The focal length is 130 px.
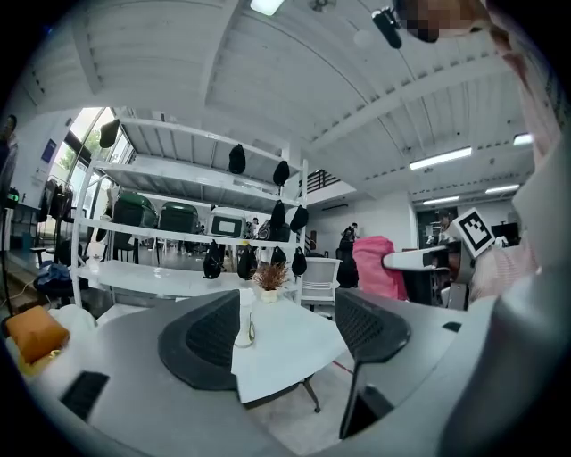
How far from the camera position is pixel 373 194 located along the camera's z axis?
3.76 meters

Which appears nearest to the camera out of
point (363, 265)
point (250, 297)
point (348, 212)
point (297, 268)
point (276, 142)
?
point (363, 265)

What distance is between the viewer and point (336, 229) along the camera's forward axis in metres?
4.86

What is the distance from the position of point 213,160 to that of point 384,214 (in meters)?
4.62

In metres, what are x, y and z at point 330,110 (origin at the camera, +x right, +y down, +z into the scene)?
(0.615, -1.665, 1.539)

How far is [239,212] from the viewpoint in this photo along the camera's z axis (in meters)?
1.08

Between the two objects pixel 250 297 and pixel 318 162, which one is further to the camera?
pixel 318 162

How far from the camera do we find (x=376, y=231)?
3.85 m

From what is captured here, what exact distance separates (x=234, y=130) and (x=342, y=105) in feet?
5.31

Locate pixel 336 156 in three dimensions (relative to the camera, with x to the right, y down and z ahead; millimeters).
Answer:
(1040, -1472, 2590)

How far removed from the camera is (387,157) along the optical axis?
7.503ft

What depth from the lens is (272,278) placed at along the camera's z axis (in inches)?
28.32

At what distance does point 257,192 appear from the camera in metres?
1.11

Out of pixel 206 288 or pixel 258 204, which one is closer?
pixel 206 288

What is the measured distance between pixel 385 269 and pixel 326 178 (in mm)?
4849

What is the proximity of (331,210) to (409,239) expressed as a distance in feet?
9.57

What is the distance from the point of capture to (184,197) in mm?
1249
